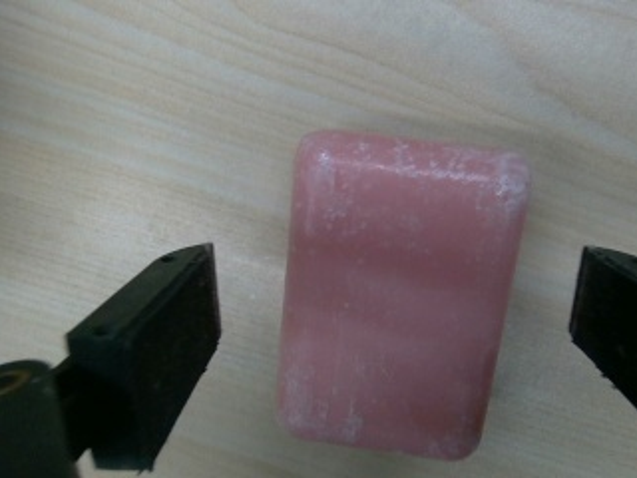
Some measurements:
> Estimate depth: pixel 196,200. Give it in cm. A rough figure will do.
13 cm
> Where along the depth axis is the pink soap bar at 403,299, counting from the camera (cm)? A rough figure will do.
10 cm
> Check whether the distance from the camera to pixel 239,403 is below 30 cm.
yes
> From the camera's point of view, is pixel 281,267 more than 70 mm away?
yes
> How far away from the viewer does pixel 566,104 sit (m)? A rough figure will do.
0.11 m
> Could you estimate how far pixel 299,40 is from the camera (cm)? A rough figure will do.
12 cm
